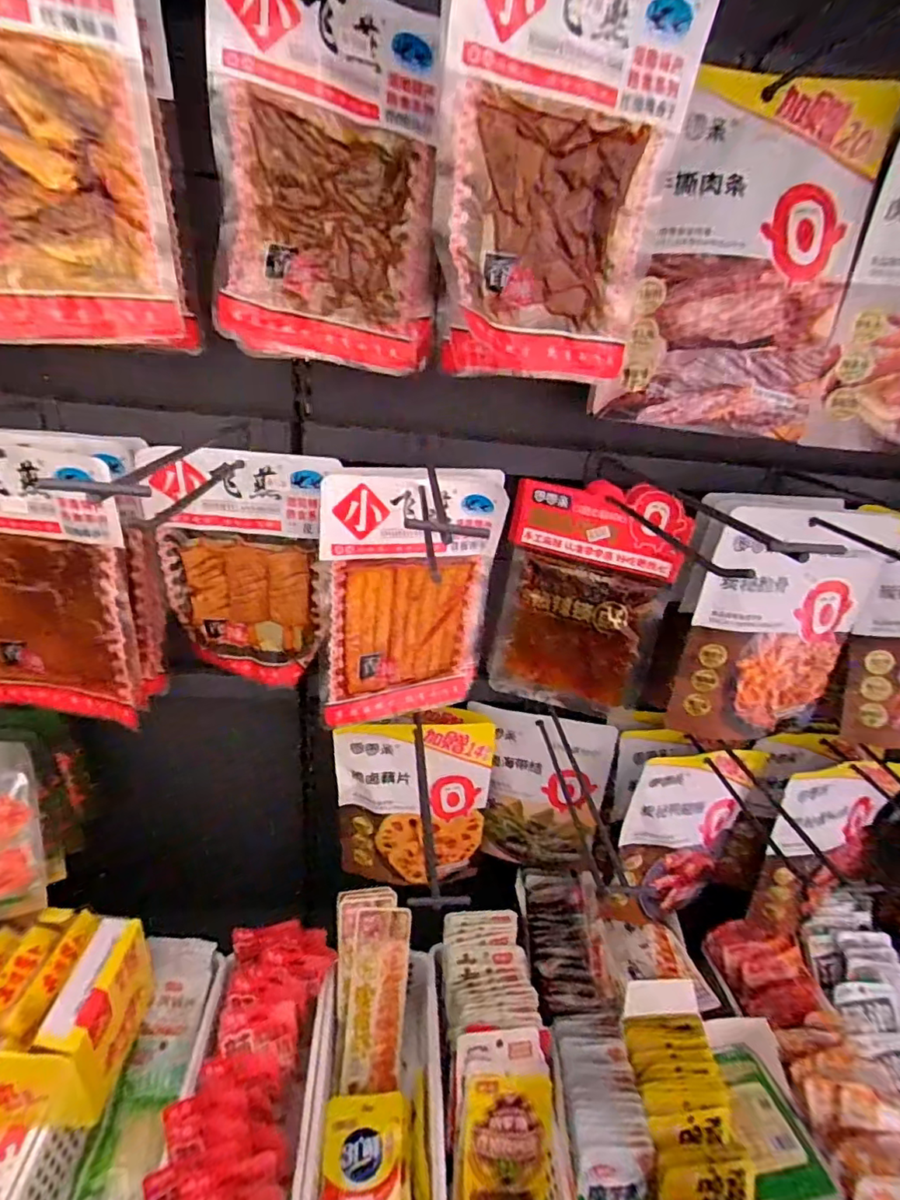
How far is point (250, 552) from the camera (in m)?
0.508
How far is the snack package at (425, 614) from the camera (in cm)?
52.4
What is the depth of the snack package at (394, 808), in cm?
64.6
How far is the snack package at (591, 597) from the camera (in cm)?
56.7
